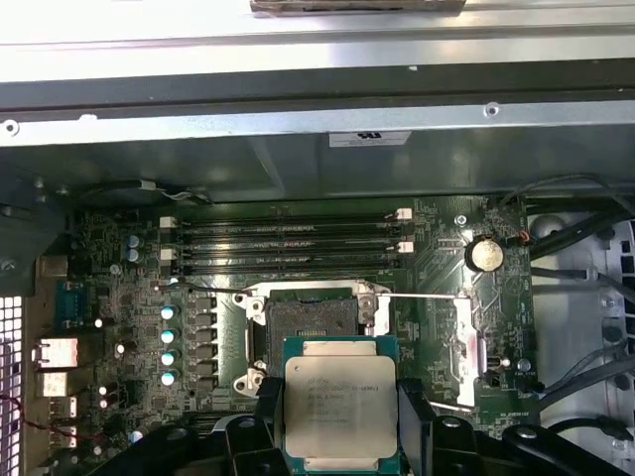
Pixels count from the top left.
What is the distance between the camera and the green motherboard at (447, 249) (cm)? roughly 25.6 centimetres
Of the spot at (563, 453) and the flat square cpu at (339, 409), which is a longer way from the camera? the flat square cpu at (339, 409)
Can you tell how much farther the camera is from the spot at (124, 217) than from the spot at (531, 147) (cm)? roughly 10.5 centimetres
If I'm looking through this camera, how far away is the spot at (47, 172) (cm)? roughly 18.2 centimetres
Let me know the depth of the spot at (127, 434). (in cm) roughly 24.9 centimetres
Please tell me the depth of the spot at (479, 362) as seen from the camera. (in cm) roughly 20.1 centimetres
